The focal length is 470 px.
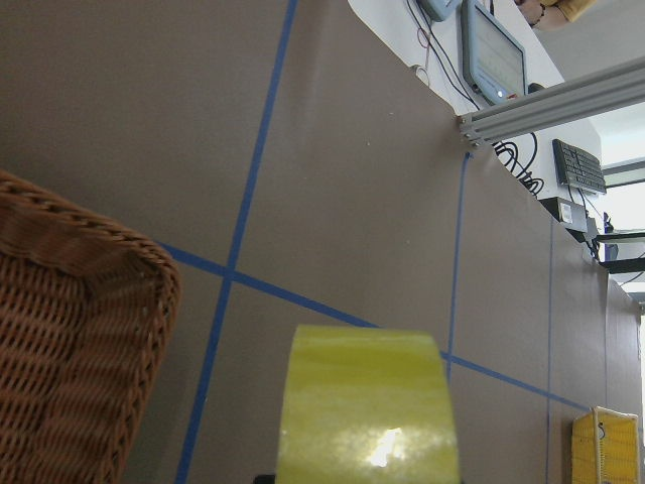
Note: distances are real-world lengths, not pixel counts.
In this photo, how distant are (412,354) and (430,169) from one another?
23.34 inches

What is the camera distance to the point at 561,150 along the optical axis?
1.435 meters

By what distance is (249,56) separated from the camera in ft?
1.589

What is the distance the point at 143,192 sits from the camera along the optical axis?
38.9 centimetres

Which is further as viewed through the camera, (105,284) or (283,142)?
(283,142)

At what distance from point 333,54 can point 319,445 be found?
536mm

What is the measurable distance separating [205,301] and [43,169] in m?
0.164

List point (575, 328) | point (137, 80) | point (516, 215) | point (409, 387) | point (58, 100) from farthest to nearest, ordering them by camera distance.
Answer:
point (575, 328) > point (516, 215) > point (137, 80) > point (58, 100) > point (409, 387)

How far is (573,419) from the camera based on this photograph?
3.373 ft

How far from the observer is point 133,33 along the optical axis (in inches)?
15.68

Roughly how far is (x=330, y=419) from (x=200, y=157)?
1.133ft

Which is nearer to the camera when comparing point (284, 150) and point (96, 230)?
point (96, 230)

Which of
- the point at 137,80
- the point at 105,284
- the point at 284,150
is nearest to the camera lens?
the point at 105,284

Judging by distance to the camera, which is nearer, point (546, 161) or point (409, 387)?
point (409, 387)

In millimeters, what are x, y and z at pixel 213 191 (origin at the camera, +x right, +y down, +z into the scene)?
(-102, -49, 437)

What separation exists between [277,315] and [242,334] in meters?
0.046

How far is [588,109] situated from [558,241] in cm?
47.5

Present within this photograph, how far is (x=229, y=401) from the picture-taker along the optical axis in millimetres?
425

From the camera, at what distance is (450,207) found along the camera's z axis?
0.745 m

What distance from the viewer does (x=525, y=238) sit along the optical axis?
3.089ft

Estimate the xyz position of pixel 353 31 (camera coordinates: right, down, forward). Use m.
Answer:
(0.040, -0.277, 0.611)

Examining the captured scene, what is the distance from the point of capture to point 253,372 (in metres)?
0.447

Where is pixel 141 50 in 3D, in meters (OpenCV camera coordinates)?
(-0.155, -0.166, 0.402)
